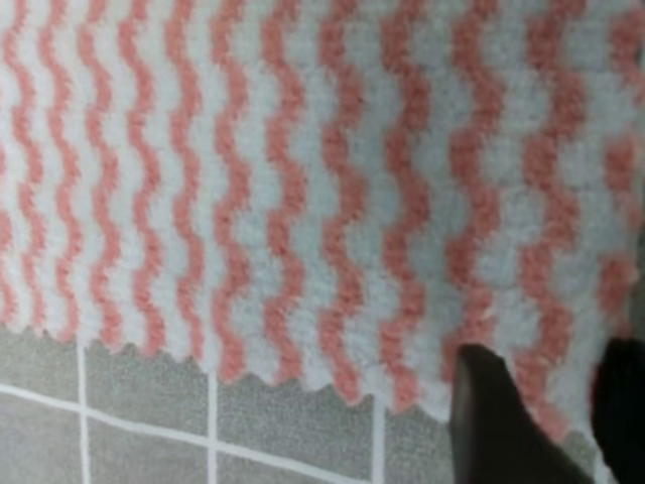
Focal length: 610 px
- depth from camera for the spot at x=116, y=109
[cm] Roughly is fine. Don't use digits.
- sixteen centimetres
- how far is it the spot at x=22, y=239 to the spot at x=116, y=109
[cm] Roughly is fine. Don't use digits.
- five centimetres
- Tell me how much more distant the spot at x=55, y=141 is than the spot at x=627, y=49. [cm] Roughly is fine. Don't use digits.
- six centimetres
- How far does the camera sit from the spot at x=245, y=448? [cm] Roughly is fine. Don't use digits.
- sixteen centimetres
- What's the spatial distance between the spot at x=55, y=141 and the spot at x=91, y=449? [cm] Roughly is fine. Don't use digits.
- nine centimetres
